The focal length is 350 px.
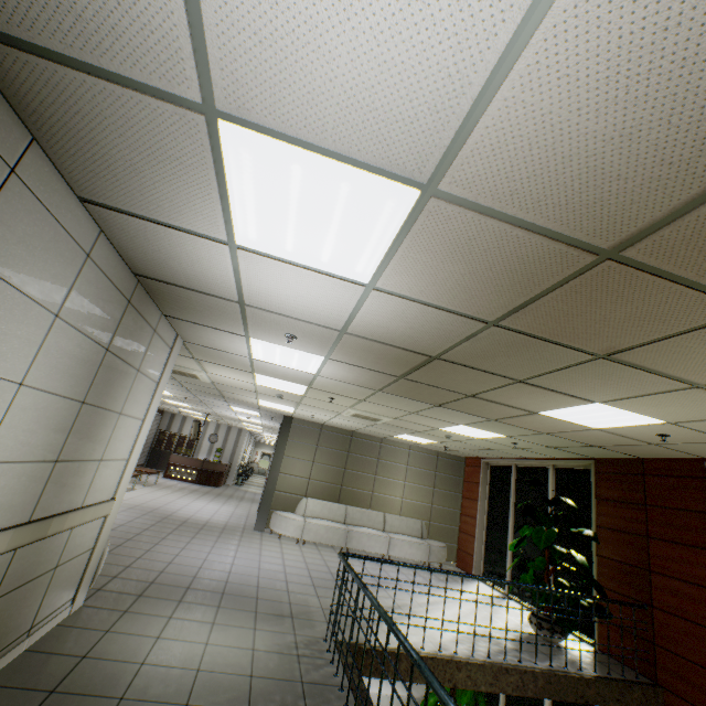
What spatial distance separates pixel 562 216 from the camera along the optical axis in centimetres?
163

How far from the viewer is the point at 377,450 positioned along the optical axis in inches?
445

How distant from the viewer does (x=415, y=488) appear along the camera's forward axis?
11.3 metres

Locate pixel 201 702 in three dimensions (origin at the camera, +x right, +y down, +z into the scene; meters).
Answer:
(-1.25, 2.89, 2.92)

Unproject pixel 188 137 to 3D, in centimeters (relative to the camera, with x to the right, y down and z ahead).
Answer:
(-77, -100, 164)

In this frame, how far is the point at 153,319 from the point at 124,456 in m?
1.67

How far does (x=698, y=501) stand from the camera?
534 cm

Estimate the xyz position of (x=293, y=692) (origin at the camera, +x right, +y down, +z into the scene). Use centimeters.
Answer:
(-55, 317, 330)

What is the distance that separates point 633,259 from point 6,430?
12.4 ft

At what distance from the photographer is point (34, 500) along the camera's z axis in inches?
106

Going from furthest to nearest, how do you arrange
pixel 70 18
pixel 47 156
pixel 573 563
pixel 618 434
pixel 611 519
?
pixel 573 563 > pixel 611 519 > pixel 618 434 > pixel 47 156 > pixel 70 18

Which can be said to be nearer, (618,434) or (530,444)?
(618,434)

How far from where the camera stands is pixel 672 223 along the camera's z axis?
155 centimetres

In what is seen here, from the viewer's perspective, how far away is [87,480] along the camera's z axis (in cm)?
344

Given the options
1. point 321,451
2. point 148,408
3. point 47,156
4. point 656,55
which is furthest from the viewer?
point 321,451

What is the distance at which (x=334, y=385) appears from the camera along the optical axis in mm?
5801

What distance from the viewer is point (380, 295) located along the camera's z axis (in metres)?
2.67

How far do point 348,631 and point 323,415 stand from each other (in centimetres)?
504

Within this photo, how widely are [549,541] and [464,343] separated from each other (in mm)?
5045

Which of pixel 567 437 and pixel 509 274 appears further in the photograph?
pixel 567 437

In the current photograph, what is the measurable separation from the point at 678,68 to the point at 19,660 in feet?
17.8

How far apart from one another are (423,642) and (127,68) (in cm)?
636

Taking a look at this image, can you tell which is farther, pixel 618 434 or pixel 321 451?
pixel 321 451
